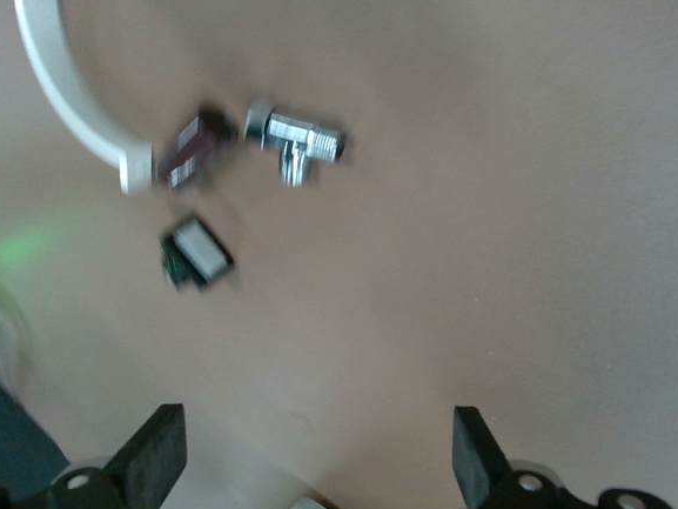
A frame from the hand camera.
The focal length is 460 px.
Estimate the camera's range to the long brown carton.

I don't see any long brown carton in this image.

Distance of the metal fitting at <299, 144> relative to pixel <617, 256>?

My estimate is 185 mm.

